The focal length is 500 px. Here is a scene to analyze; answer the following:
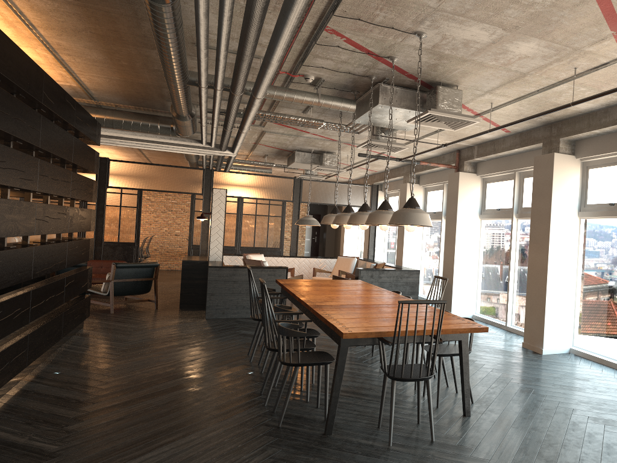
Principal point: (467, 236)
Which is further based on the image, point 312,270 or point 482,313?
point 312,270

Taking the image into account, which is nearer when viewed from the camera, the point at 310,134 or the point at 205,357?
the point at 205,357

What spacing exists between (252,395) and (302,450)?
1295 mm

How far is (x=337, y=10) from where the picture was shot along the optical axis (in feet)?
12.1

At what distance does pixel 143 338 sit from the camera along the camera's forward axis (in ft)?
20.6

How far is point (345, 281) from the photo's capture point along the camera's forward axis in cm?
687

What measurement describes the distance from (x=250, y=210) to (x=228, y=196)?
1.24 metres

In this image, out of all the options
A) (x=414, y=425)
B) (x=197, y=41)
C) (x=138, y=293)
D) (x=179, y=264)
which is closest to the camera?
(x=197, y=41)

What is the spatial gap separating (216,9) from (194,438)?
3.12 meters

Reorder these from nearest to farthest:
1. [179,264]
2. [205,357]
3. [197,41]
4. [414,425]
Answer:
1. [197,41]
2. [414,425]
3. [205,357]
4. [179,264]

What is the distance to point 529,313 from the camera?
6.93 m

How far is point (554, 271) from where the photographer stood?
6.67 meters

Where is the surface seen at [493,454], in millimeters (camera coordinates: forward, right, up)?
(3457, 182, -1505)

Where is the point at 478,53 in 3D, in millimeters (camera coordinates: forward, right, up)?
(4400, 94, 1602)

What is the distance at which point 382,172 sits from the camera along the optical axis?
1333 centimetres

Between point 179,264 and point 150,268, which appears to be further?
point 179,264

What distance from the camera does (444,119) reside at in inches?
209

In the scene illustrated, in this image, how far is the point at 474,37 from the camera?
4.04 m

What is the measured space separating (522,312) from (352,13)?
5477 mm

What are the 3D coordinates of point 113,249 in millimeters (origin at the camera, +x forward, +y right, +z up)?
(11555, -8158, -307)

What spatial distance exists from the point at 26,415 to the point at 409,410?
9.22 ft

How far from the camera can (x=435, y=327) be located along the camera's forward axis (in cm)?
381

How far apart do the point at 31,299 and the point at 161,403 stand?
1.61 meters
